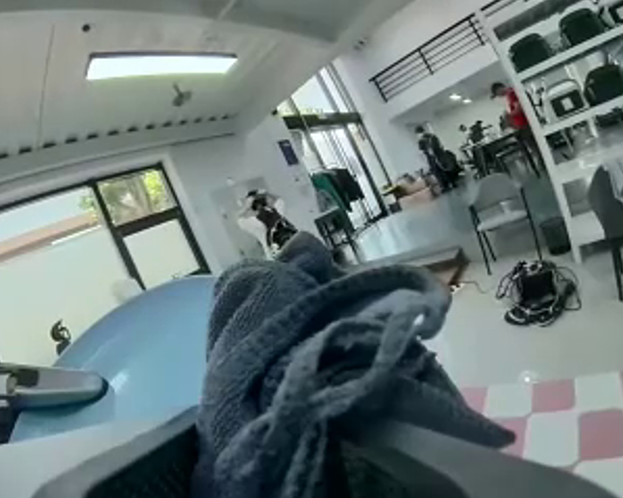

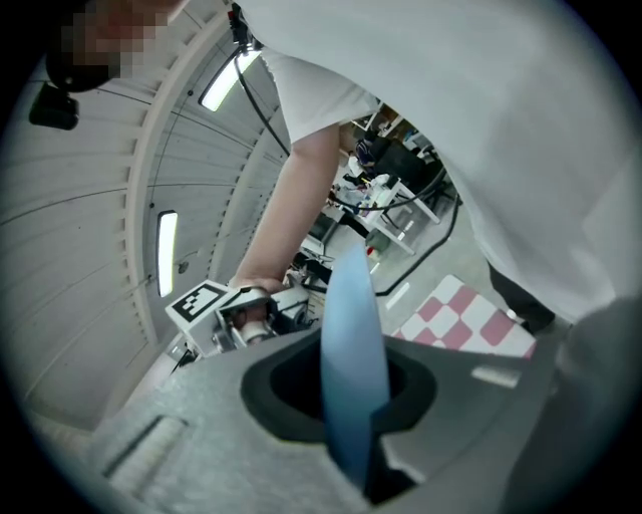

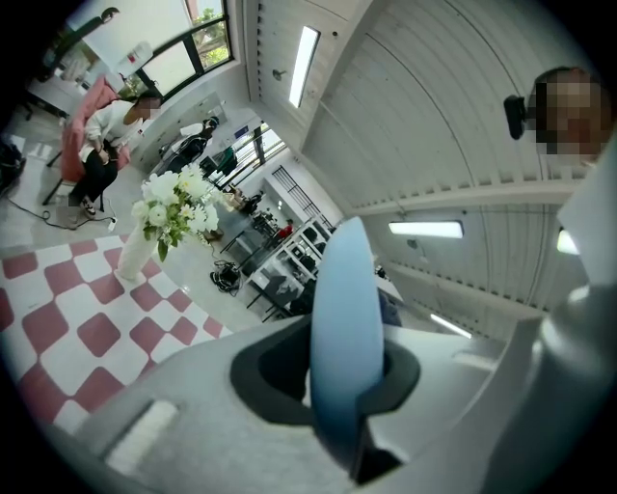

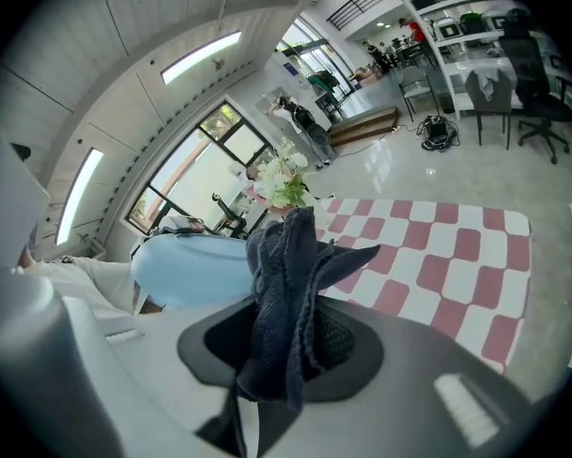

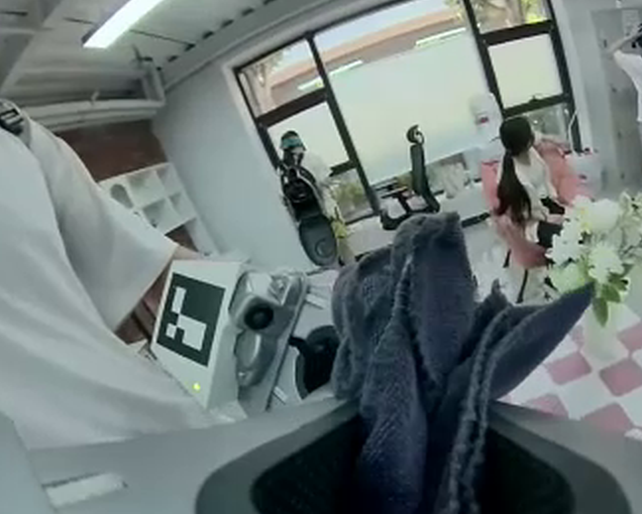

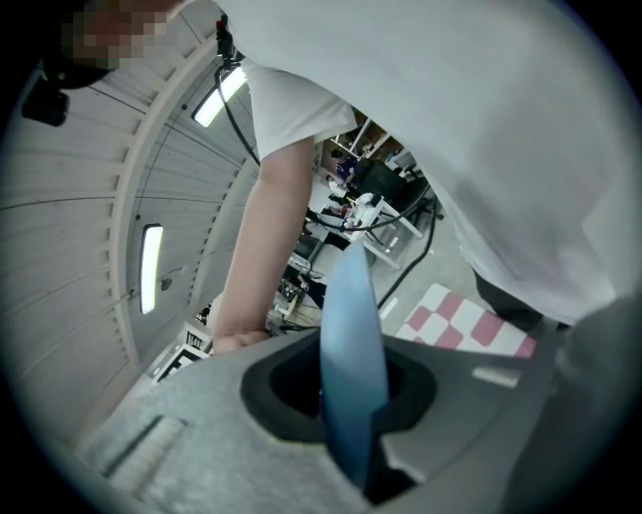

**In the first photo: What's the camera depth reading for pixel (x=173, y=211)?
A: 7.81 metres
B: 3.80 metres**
B: 3.80 metres

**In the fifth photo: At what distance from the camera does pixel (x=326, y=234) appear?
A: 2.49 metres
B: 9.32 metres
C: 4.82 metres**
A: 2.49 metres

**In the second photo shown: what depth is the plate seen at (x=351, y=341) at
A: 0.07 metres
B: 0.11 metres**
A: 0.07 metres

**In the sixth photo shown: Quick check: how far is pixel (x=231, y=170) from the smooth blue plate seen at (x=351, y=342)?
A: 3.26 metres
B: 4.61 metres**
A: 3.26 metres

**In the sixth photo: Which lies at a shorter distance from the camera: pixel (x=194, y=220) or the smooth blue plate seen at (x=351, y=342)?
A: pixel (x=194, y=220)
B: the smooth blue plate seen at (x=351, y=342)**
B: the smooth blue plate seen at (x=351, y=342)

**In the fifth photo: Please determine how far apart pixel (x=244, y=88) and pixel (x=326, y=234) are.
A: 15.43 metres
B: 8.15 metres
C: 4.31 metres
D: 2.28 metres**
D: 2.28 metres

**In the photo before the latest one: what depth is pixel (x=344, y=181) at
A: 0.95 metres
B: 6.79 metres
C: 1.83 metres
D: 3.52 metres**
D: 3.52 metres

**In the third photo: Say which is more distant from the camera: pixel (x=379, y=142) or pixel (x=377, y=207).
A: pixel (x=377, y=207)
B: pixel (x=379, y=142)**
A: pixel (x=377, y=207)

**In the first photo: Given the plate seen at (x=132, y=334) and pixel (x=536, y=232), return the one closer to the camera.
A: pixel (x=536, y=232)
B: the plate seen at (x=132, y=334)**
B: the plate seen at (x=132, y=334)

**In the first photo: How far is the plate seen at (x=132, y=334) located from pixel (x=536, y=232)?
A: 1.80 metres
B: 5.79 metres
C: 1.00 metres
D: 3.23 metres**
D: 3.23 metres

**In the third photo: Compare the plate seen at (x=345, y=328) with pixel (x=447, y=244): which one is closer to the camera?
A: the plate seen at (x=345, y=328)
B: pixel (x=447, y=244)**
A: the plate seen at (x=345, y=328)

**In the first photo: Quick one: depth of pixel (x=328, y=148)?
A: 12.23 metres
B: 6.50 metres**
B: 6.50 metres

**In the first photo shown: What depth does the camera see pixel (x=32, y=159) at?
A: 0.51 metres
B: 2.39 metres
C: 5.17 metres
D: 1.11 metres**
B: 2.39 metres

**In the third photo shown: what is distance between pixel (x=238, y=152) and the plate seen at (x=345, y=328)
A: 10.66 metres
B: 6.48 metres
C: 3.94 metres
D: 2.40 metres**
B: 6.48 metres

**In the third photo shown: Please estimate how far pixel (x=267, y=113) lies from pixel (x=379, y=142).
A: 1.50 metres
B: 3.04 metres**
B: 3.04 metres

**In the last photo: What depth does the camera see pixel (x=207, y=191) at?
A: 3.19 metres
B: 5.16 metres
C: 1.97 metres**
C: 1.97 metres

